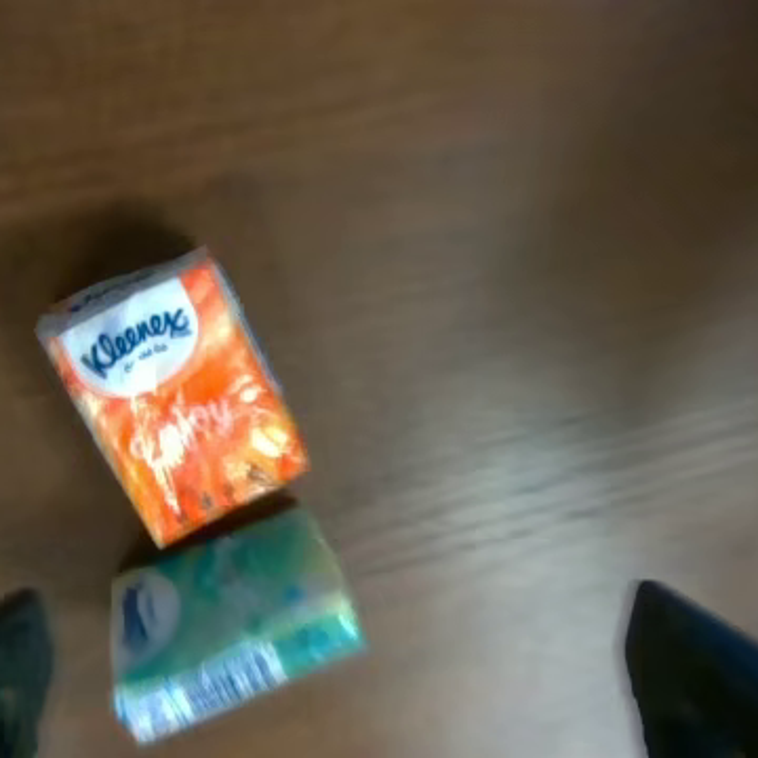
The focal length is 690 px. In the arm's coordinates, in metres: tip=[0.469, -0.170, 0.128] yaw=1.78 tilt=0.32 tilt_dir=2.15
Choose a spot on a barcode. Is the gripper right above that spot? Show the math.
Barcode: at (198, 693)
Where the gripper would land: (223, 371)
Offset right in the picture ≈ -0.016 m
Offset up in the picture ≈ -0.091 m
Picture right, in the arm's axes = (cos(yaw), sin(yaw)) = (cos(1.78), sin(1.78)) = (-0.208, 0.978)
Picture up, in the arm's axes = (-sin(yaw), cos(yaw)) = (-0.978, -0.208)
Move = offset right * picture right + offset up * picture up = -0.016 * (-0.208, 0.978) + (-0.091) * (-0.978, -0.208) = (0.092, 0.003) m
Goal = tip + move = (0.469, -0.170) + (0.092, 0.003) = (0.561, -0.167) m
Length of the move = sqrt(0.092^2 + 0.003^2) = 0.092 m
Lined up (within 0.02 m)? 0.092 >= 0.02, so no
